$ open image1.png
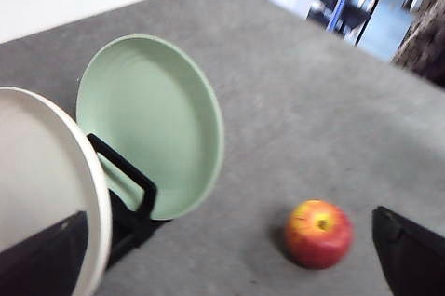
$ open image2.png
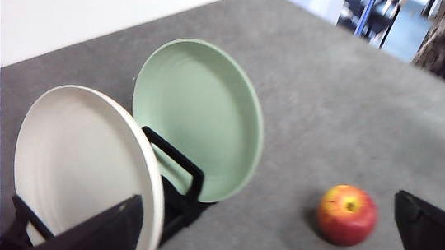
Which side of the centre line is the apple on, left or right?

right

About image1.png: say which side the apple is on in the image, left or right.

right

